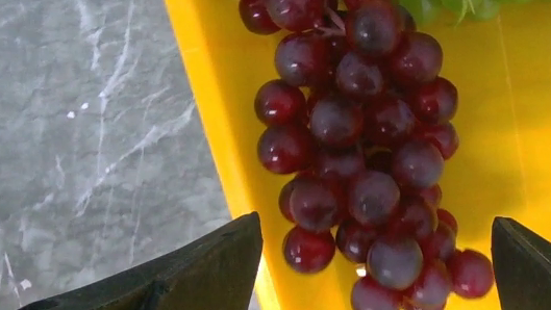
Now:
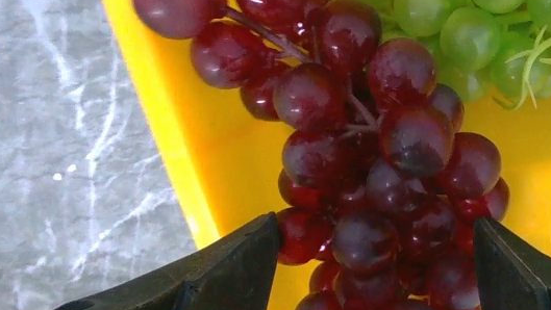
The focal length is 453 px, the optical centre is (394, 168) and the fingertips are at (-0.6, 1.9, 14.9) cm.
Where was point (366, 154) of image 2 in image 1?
[338, 56]
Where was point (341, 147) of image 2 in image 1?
[318, 45]
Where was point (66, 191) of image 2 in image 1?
[77, 128]
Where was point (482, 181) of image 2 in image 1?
[427, 68]
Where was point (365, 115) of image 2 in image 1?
[337, 23]
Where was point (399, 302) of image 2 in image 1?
[365, 174]
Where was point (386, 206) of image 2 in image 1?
[353, 90]
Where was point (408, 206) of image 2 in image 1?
[370, 89]
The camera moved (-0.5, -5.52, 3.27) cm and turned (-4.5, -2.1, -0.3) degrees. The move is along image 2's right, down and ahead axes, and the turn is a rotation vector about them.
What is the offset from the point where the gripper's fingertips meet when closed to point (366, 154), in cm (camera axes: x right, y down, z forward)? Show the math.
Match in image 1: (338, 56)
Lens distortion: small
With the camera's turn undone = (338, 56) rotated by (4.5, 2.1, 0.3) degrees = (354, 18)
Shift in y = 18 - 154 = -136 px
Pixels from centre = 18 - 168 = -150 px
Depth = (focal length * move down - pixels from centre * move ahead) / shift = (453 * (-5.52) - (-150) * 3.27) / (-136) = (-2500.56 - (-490.5)) / (-136) = -2010.06 / (-136) = 14.8 cm
Right of the camera = (x - centre x) * depth / focal length = (366 - 394) * 14.8 / 453 = -0.9 cm
Down from the camera = (y - centre y) * depth / focal length = (154 - 168) * 14.8 / 453 = -0.5 cm
From the fingertips = (right, down, depth) - fingertips = (-0.9, -0.5, 14.8) - (-0.6, 1.9, 14.9) = (-0.3, -2.4, -0.1) cm
Would closing now pinch that exact spot? no
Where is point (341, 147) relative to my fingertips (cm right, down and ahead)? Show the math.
Match in image 1: (318, 45)
Lens distortion: small
With the camera's turn undone = (318, 45) rotated by (4.5, 2.1, 0.3) degrees = (334, 6)
Shift in y = 6 - 147 = -141 px
Pixels from centre = 6 - 168 = -162 px
Depth = (focal length * move down - pixels from centre * move ahead) / shift = (453 * (-5.52) - (-162) * 3.27) / (-141) = (-2500.56 - (-529.74)) / (-141) = -1970.82 / (-141) = 14.0 cm
Right of the camera = (x - centre x) * depth / focal length = (341 - 394) * 14.0 / 453 = -1.6 cm
Down from the camera = (y - centre y) * depth / focal length = (147 - 168) * 14.0 / 453 = -0.6 cm
From the fingertips = (right, down, depth) - fingertips = (-1.6, -0.6, 14.0) - (-0.6, 1.9, 14.9) = (-1.0, -2.5, -0.9) cm
Would closing now pinch that exact spot? no
